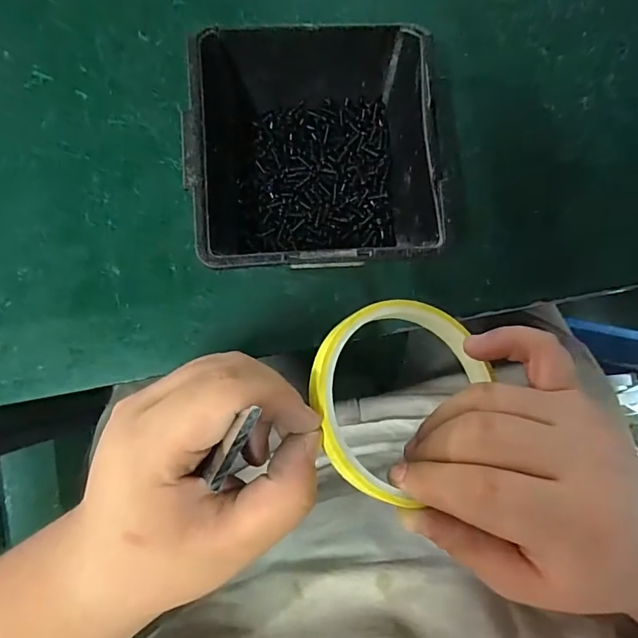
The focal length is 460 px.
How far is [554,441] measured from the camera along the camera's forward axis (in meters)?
0.177

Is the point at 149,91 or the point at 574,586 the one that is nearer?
the point at 574,586

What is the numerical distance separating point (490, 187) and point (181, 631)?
30.9 cm

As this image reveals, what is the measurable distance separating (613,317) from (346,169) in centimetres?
111.1

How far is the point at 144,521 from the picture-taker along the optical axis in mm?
158

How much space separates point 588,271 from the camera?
0.944 ft

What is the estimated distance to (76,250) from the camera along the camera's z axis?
268 millimetres

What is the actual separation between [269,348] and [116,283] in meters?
0.095

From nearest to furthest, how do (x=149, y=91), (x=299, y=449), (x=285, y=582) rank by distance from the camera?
(x=299, y=449)
(x=285, y=582)
(x=149, y=91)

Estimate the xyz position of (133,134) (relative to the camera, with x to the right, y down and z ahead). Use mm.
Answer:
(-110, -109, 275)

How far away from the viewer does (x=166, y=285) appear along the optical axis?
0.874ft

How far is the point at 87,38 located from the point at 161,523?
0.280 m

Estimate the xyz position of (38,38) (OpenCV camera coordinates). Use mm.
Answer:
(-166, -166, 275)

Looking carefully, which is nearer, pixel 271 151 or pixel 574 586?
pixel 574 586

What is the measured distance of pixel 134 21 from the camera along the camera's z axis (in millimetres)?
282

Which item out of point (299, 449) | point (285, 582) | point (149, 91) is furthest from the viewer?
point (149, 91)

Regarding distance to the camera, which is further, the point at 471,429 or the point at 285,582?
the point at 285,582

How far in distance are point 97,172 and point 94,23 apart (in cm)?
9.4

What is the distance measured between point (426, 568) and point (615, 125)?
29.4cm

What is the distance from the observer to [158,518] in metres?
0.159

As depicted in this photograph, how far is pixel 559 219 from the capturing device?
11.38 inches

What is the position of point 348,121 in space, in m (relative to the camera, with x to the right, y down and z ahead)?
(0.017, -0.116, 0.273)

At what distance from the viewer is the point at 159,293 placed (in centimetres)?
26.6
